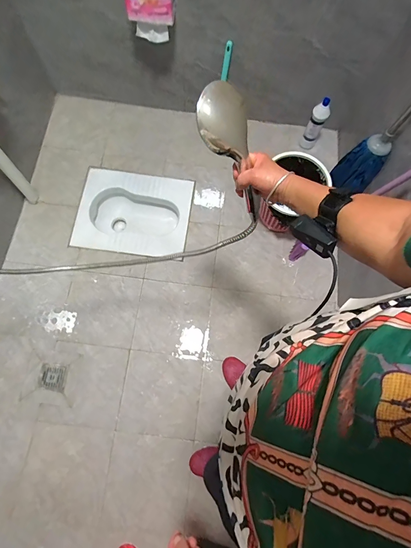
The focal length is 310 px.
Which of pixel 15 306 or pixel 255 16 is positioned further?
pixel 15 306

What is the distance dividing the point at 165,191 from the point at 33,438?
116.7 centimetres

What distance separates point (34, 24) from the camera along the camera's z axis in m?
1.178

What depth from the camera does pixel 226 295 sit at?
4.410ft

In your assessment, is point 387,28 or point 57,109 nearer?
point 387,28

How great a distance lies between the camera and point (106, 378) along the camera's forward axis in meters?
1.241

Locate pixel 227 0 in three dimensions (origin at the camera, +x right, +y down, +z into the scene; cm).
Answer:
(7.4, -93.4, 105.2)

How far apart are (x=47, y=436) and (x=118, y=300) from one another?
57.4 cm

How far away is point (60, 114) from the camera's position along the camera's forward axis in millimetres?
1524

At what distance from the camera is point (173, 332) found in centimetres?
131.8

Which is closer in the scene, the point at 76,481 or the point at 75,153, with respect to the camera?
the point at 76,481

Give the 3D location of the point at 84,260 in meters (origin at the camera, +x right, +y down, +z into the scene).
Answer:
(-0.540, -0.058, 1.378)

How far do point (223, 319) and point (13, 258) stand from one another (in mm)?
930

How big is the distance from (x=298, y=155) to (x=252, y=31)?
47.7 cm

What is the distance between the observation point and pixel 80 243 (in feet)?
4.637

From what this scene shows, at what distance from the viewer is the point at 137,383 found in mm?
1235

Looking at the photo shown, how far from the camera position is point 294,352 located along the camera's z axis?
332 millimetres

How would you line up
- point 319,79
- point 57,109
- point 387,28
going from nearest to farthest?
1. point 387,28
2. point 319,79
3. point 57,109

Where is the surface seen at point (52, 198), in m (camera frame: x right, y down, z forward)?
(-0.705, -0.351, 1.425)

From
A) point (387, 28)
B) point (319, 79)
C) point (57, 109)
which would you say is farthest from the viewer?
point (57, 109)

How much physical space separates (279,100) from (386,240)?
1278mm

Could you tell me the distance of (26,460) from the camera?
1.151 meters

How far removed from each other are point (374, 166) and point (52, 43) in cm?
134.3
